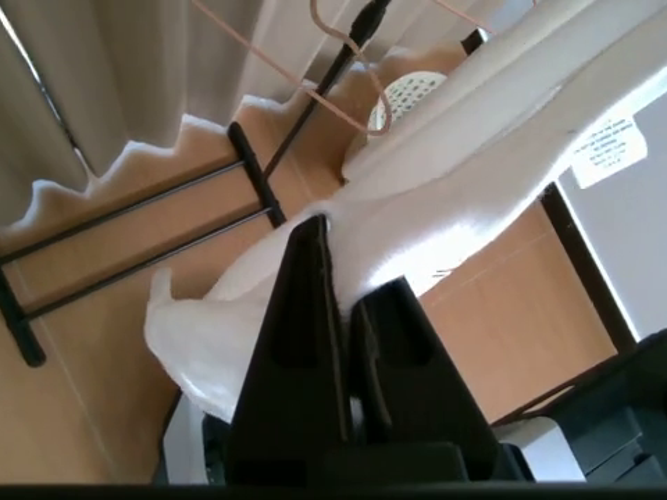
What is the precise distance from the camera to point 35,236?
3.698 ft

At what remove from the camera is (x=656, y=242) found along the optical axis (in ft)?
4.71

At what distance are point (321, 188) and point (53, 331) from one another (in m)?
0.85

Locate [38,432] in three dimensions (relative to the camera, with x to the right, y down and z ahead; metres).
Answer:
(-0.722, 0.447, 1.050)

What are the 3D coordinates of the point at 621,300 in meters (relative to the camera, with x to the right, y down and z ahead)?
(0.970, 0.171, 1.614)

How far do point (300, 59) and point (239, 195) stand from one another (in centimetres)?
41.8

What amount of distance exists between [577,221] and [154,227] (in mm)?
1383

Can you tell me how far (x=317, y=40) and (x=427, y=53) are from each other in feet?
2.35

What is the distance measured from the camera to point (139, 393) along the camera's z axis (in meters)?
1.15

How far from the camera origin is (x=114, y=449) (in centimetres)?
110.5

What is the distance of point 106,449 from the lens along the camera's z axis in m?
1.10

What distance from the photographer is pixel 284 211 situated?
1374 millimetres

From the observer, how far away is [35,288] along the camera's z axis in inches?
43.55

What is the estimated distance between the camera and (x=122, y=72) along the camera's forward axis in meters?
0.84

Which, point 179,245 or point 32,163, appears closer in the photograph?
point 32,163

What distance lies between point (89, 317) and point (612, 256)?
5.323 feet

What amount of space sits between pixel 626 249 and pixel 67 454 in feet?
5.66

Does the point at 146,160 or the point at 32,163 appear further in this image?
the point at 146,160

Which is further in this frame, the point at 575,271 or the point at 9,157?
the point at 575,271

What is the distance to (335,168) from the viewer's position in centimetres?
146.1

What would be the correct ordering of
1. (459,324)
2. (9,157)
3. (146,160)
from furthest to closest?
(459,324) → (146,160) → (9,157)

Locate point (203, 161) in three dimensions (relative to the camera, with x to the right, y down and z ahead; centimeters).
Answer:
(-38.5, -26.1, 131.4)

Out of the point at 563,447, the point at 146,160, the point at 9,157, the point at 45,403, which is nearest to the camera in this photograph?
the point at 563,447
